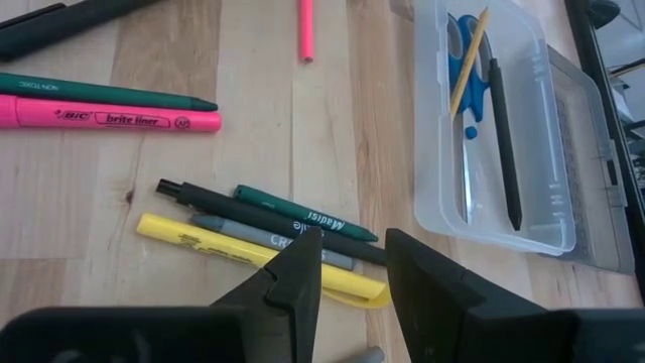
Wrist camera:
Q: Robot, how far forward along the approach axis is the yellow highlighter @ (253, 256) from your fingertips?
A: Close to 3.5cm.
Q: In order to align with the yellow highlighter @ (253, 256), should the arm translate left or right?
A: Hmm, left.
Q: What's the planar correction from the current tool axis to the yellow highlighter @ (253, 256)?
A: Go 4.4cm left and 2.9cm down.
